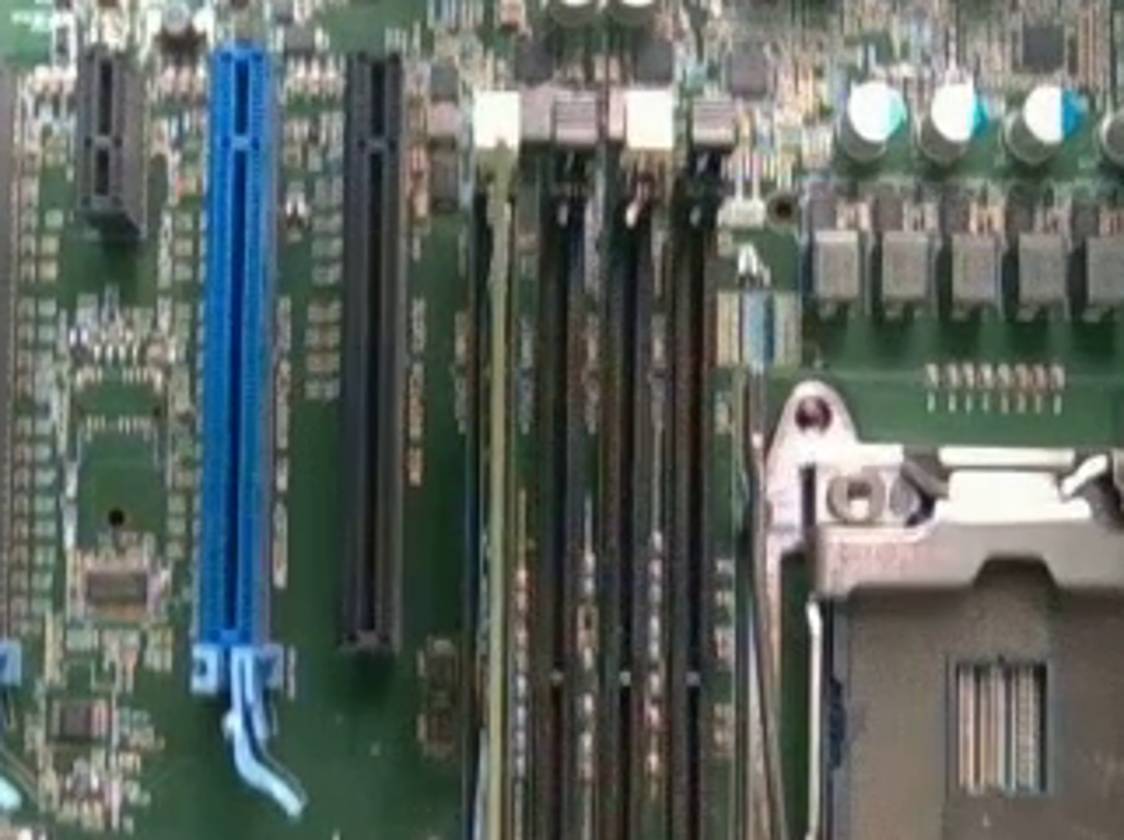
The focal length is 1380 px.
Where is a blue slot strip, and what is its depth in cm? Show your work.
Pixel: (232, 656)
Endpoints: (218, 50), (248, 785)
Apparent span = sqrt((248 - 218)^2 + (785 - 50)^2) = 736 px
Actual span: about 10.9 cm
Distance from the camera = focal length * actual span / apparent span = 1380 * 10.9 / 736 = 20.4 cm
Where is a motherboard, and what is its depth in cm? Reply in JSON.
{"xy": [614, 435], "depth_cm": 21.2}
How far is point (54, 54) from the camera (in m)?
0.217
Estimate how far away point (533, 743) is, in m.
0.210
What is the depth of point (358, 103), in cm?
20.8
